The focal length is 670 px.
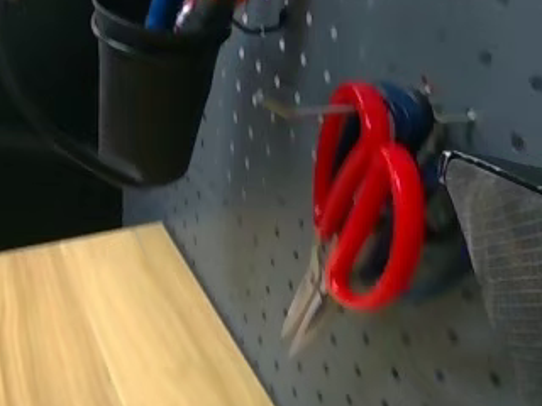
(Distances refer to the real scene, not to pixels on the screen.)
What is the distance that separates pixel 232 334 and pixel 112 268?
13.0cm

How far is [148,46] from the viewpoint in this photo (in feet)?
1.110

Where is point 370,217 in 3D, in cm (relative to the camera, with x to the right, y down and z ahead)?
(3.8, 0.5, 27.9)

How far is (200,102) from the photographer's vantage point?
1.249 ft

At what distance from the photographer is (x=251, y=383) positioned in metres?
0.507

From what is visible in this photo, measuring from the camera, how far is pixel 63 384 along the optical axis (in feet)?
1.569

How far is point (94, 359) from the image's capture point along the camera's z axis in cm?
50.3

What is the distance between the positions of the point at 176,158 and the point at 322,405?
17.3 cm

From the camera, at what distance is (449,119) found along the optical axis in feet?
0.916

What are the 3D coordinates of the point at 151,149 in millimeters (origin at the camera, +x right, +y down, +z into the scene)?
(-70, -31, 385)

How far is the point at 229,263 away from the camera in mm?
525

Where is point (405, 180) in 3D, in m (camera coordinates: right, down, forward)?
(0.048, -0.009, 0.257)

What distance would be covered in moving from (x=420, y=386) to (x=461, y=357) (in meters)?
0.039

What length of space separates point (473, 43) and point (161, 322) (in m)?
0.363

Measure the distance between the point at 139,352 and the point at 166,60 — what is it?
258 mm

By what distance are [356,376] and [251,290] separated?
0.128 metres

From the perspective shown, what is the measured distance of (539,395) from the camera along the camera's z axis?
0.093 metres

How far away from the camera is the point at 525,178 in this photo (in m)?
0.093
